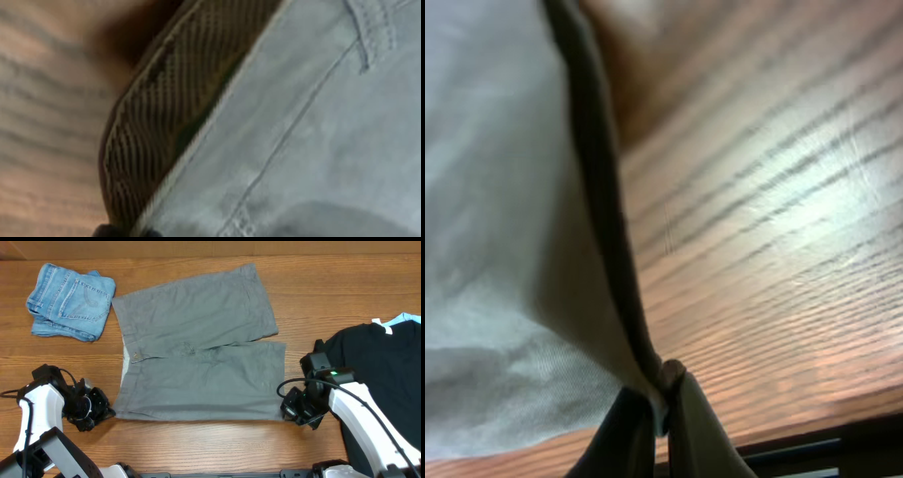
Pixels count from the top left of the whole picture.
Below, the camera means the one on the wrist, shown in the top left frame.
Could you check which is nearer to the camera, pixel (61, 212) or pixel (209, 87)?
(1) pixel (61, 212) (2) pixel (209, 87)
2

The striped inner waistband @ (229, 38) is how far from the camera?
(1) 8.8 inches (2) 16.6 inches (3) 31.2 inches (4) 4.7 inches
4

How far into the scene is pixel (66, 185), counting from the camera?
(1) 2.8 inches (2) 10.8 inches (3) 5.5 inches
3

Where along the depth axis is pixel (224, 7), counting from the camera?
(1) 7.7 inches (2) 2.6 inches (3) 4.5 inches (4) 1.5 inches
3

What's the camera's distance to pixel (109, 44)?
(1) 7.1 inches (2) 2.9 inches (3) 4.5 inches (4) 1.8 inches
3

How far away from the viewer does pixel (177, 70) sit?
(1) 2.1 inches (2) 1.0 inches (3) 4.5 inches (4) 9.7 inches
3

Give me the range from the camera to pixel (106, 87).
(1) 16.2 inches (2) 4.9 inches (3) 8.9 inches
2

